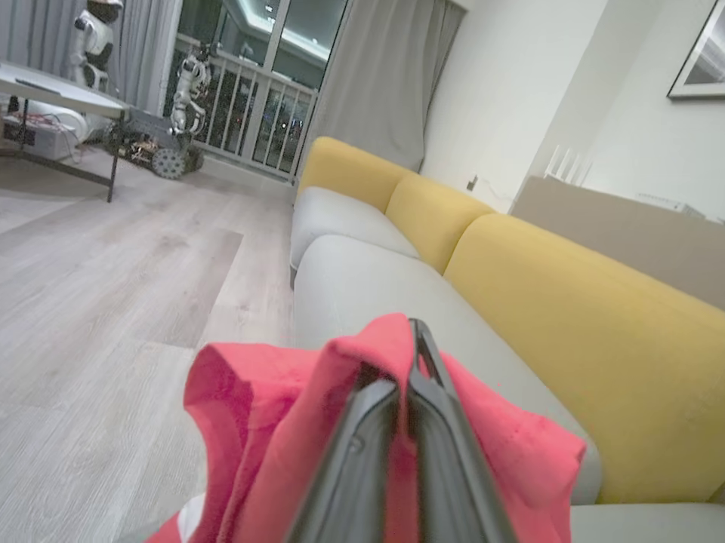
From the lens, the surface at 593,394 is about 0.803 m away.
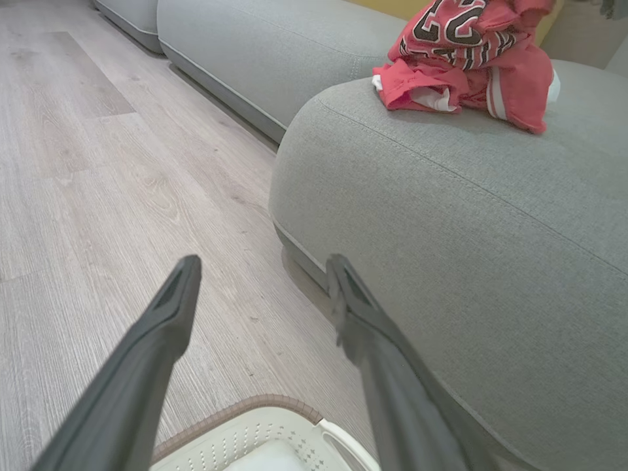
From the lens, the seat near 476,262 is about 0.342 m away.
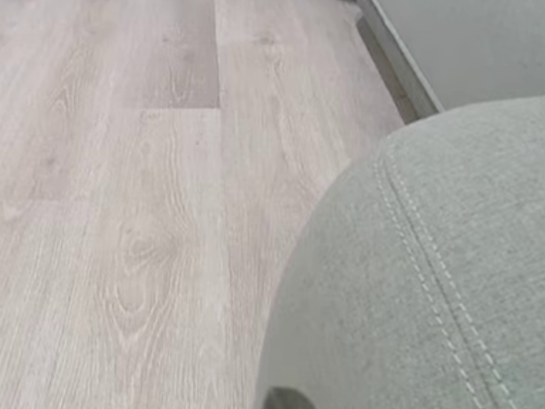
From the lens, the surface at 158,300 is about 0.789 m away.
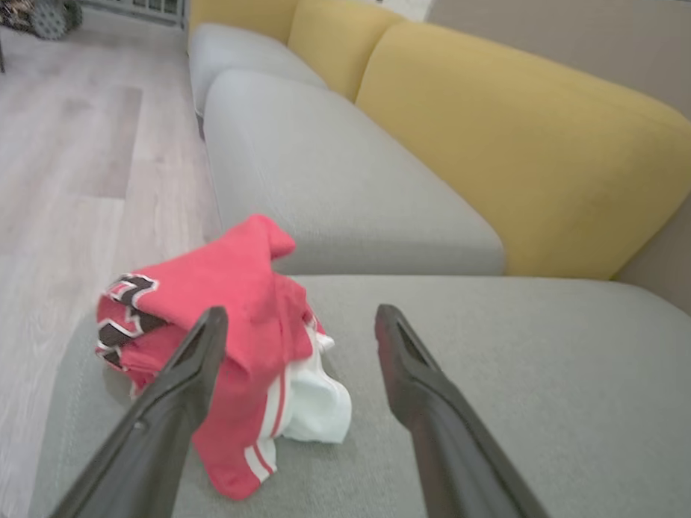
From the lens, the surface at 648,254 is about 0.923 m away.
